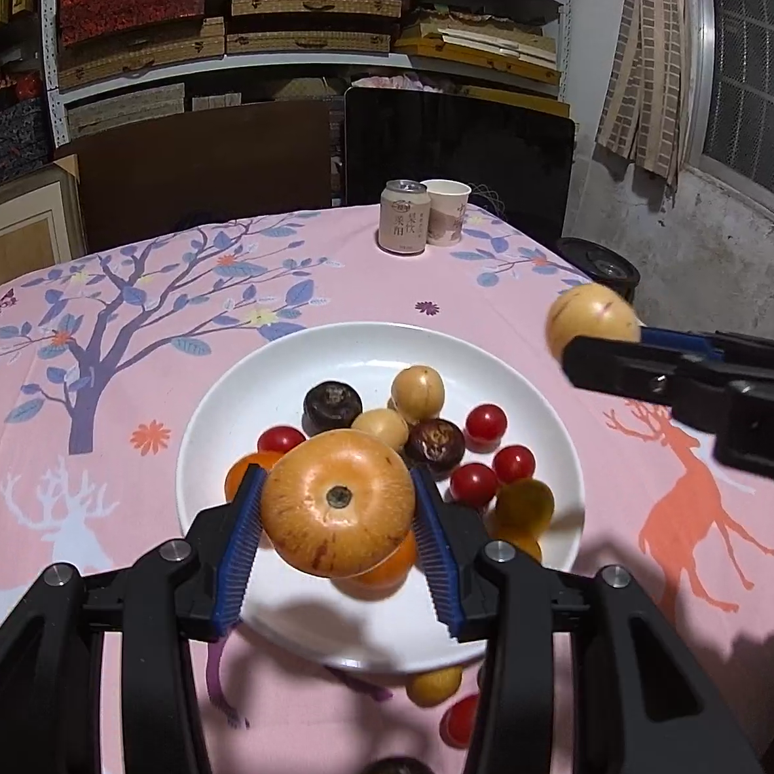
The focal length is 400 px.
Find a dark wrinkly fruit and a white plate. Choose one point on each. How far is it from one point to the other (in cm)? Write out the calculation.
Dark wrinkly fruit: pixel (332, 403), depth: about 27.2 cm
White plate: pixel (394, 634), depth: about 17.8 cm
Gap in the image plane: about 12.1 cm
Depth gap = 27.2 - 17.8 = 9.4 cm
Total distance = sqrt(gap in the image plane^2 + depth gap^2) = sqrt(12.1^2 + 9.4^2) = 15.3 cm
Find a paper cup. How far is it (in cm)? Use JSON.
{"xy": [448, 196], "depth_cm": 48.3}
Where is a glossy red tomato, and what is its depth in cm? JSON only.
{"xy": [514, 463], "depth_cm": 23.1}
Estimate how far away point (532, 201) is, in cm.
140.9
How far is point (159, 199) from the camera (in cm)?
111.1
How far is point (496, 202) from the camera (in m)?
1.368
